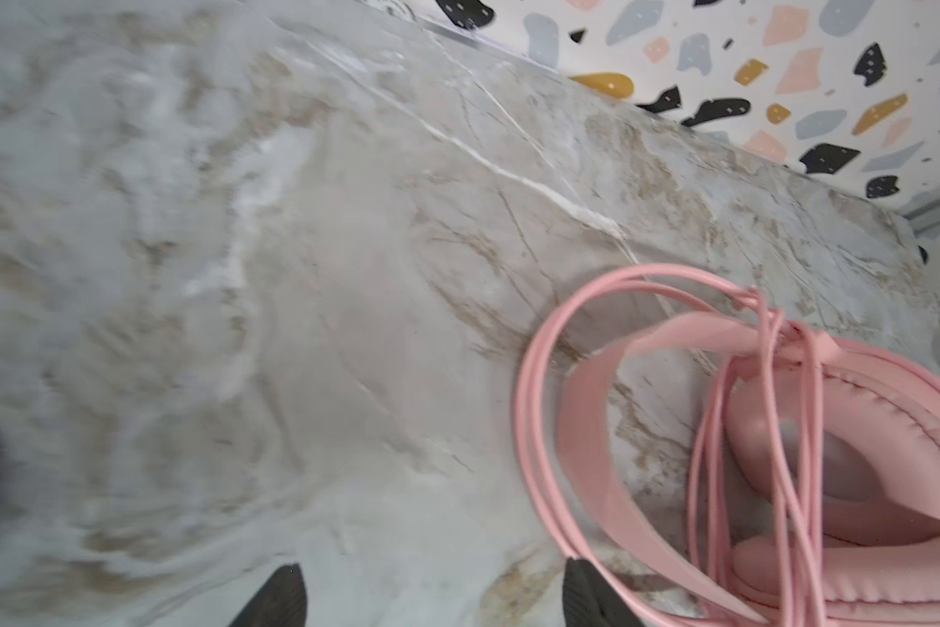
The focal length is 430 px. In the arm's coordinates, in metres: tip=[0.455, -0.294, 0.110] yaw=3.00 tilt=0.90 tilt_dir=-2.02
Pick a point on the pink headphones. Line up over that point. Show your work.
Pink headphones: pixel (884, 603)
Where the gripper would land: (352, 565)
Error right in the picture ~ 0.192 m
Error up in the picture ~ -0.014 m
Picture right, in the arm's axes = (cos(yaw), sin(yaw)) = (cos(3.00), sin(3.00)) = (-0.990, 0.141)
Picture up, in the arm's axes = (-sin(yaw), cos(yaw)) = (-0.141, -0.990)
Move = error right * picture right + error up * picture up = 0.192 * (-0.990, 0.141) + (-0.014) * (-0.141, -0.990) = (-0.188, 0.041) m
Goal = tip + move = (0.455, -0.294) + (-0.188, 0.041) = (0.267, -0.253) m
Length of the move = sqrt((-0.188)**2 + 0.041**2) = 0.192 m
Lined up already (within 0.02 m)? 0.192 >= 0.02, so no
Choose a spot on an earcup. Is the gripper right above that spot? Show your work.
Earcup: pixel (935, 576)
Where the gripper would land: (352, 565)
Error right in the picture ~ 0.203 m
Error up in the picture ~ -0.004 m
Picture right, in the arm's axes = (cos(yaw), sin(yaw)) = (cos(3.00), sin(3.00)) = (-0.990, 0.141)
Picture up, in the arm's axes = (-sin(yaw), cos(yaw)) = (-0.141, -0.990)
Move = error right * picture right + error up * picture up = 0.203 * (-0.990, 0.141) + (-0.004) * (-0.141, -0.990) = (-0.200, 0.033) m
Goal = tip + move = (0.455, -0.294) + (-0.200, 0.033) = (0.255, -0.261) m
Length of the move = sqrt((-0.200)**2 + 0.033**2) = 0.203 m
Lined up (within 0.02 m)? 0.203 >= 0.02, so no
